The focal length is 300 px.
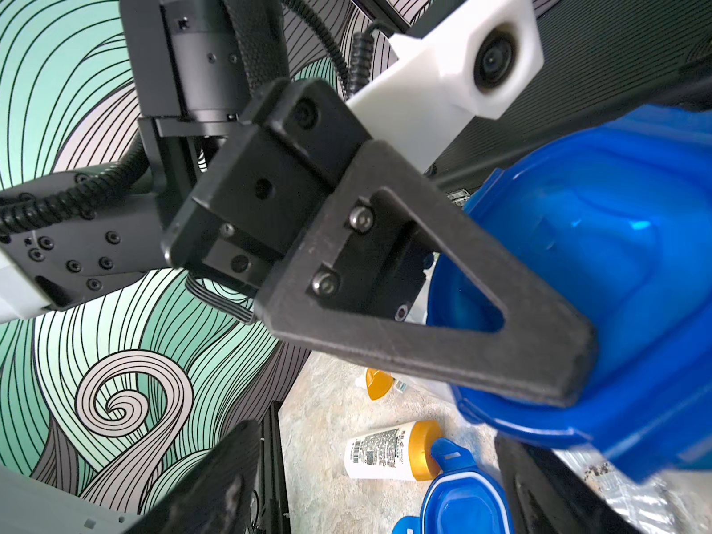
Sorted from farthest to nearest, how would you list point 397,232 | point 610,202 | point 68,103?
point 68,103 → point 397,232 → point 610,202

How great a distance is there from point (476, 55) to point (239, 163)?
0.088m

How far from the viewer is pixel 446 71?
0.340 ft

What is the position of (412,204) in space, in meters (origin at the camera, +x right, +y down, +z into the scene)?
(0.016, -0.016, 0.082)

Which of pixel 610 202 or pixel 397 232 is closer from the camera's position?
pixel 610 202

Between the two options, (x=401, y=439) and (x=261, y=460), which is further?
(x=261, y=460)

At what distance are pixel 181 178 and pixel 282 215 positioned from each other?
9.1 cm

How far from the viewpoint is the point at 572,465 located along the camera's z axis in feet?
0.560

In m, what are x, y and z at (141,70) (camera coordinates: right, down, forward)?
(-0.096, -0.082, 0.139)

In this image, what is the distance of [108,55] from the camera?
46.5 centimetres

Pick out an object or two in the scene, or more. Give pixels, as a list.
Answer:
- blue-lidded clear container [608,277]

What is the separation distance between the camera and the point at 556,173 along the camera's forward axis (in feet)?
0.288

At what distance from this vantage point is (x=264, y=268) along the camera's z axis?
100 millimetres

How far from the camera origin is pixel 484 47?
10.3cm

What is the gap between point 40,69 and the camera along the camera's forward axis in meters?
0.447

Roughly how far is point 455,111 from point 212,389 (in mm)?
659

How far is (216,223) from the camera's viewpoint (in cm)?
9.0

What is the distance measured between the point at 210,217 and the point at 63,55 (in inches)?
23.13
